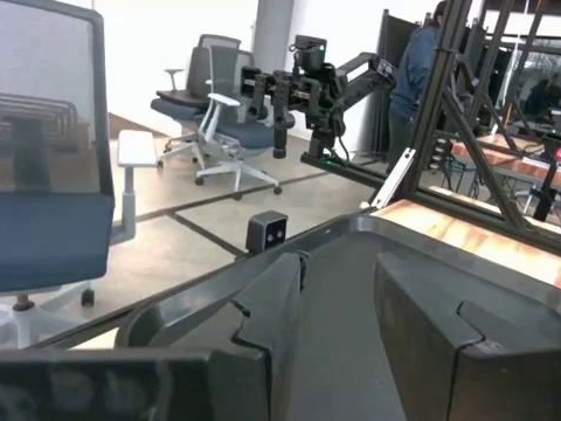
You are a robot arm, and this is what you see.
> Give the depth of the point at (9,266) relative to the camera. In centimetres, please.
85.2 centimeters.
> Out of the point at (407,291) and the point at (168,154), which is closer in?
The point at (407,291).
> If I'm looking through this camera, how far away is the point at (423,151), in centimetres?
74.5 centimeters.
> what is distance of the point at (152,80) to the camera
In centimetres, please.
366.0 centimeters.
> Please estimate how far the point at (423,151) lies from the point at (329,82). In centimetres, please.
23.4 centimeters.
